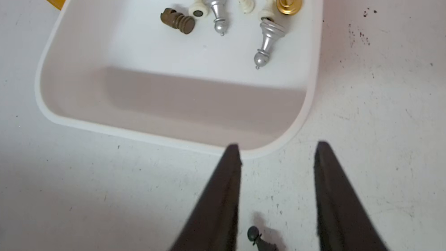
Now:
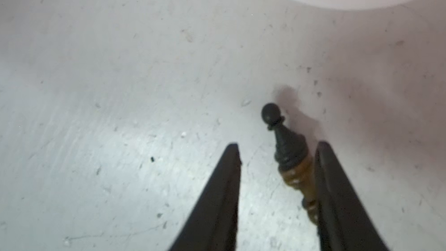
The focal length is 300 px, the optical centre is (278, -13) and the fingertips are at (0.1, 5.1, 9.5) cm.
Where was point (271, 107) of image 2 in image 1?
[253, 229]
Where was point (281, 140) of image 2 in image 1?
out of view
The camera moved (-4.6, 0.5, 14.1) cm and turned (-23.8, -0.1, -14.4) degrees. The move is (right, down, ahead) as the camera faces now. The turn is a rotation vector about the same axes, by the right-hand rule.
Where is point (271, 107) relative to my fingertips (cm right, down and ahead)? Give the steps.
Same point in image 1: (253, 229)
Lens distortion: small, but non-square pixels can throw off triangulation
Depth by eye ≈ 13.4 cm
Right of the camera ≈ -0.3 cm
Down from the camera ≈ 5.0 cm
From the fingertips = (right, down, depth) - fingertips = (-0.3, 5.0, 13.4) - (0.1, 5.1, 9.5) = (-0.4, -0.1, 3.9) cm
If I closed now, would that point be between the fingertips? no
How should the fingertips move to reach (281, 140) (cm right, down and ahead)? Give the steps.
Same point in image 1: out of view, so can't triangulate
Depth by eye ≈ 13.1 cm
Right of the camera ≈ 0.1 cm
Down from the camera ≈ 6.3 cm
From the fingertips = (right, down, depth) - fingertips = (0.1, 6.3, 13.1) - (0.1, 5.1, 9.5) = (0.0, 1.2, 3.6) cm
If I closed now, would that point be between the fingertips? no
